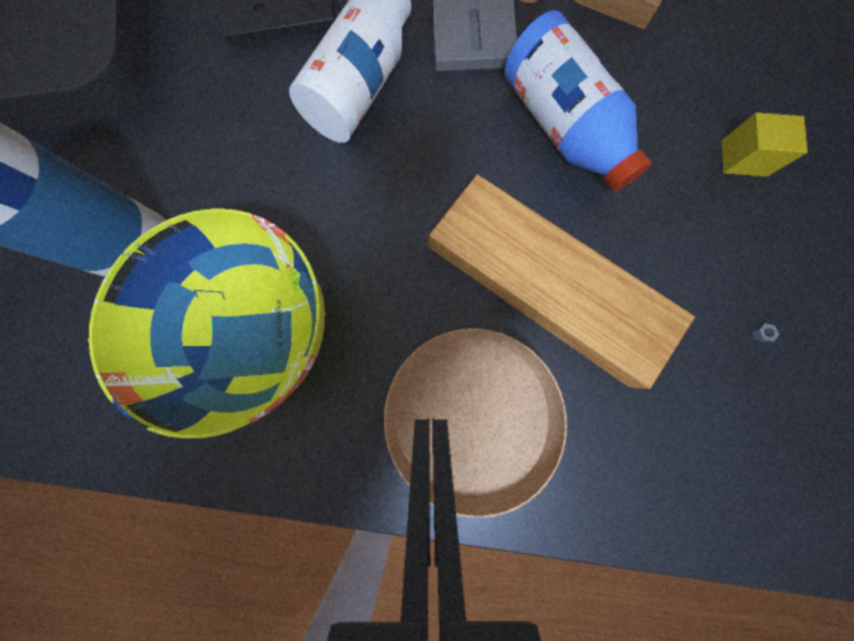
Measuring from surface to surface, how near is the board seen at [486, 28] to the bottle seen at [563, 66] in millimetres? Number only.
16
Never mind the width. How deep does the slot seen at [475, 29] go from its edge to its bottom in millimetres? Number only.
7
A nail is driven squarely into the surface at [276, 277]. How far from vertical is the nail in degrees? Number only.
44
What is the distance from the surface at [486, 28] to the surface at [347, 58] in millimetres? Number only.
147
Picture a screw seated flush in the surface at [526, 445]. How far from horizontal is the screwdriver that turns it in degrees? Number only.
90
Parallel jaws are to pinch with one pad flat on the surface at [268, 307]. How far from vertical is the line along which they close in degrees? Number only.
0
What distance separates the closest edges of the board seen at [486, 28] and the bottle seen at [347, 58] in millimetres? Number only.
25
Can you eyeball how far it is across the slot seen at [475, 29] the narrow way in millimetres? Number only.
10
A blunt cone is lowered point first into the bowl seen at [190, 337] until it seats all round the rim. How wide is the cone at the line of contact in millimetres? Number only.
142
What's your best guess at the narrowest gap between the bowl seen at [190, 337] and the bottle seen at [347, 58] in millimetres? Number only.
111
